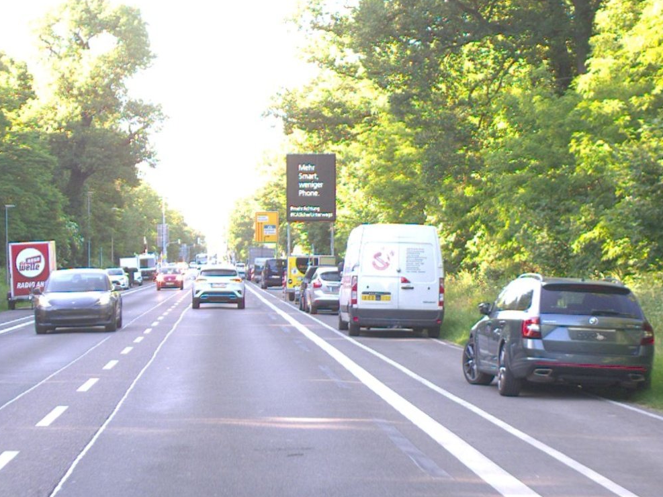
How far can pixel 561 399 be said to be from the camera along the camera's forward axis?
85.9ft

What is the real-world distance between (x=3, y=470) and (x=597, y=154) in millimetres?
52067

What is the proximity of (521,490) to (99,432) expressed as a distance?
5.89 metres

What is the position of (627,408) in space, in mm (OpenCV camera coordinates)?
(3161, 1705, 24734)

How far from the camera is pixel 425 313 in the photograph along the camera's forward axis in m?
49.2

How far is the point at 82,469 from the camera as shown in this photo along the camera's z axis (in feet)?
54.7

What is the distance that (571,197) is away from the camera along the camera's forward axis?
68.1m

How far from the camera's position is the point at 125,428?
20.6 m

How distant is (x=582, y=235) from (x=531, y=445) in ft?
164

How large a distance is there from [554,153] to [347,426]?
42911mm

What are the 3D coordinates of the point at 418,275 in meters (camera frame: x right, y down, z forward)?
(1.86, 0.57, 49.24)

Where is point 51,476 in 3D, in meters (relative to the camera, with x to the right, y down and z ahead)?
(-1.95, 1.58, 15.99)

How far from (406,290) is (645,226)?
6237 millimetres

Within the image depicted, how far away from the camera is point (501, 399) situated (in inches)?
1019

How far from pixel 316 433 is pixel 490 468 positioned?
11.1 feet

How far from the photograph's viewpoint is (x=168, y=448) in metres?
18.7

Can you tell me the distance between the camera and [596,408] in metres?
24.7

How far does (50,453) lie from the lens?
17.9m
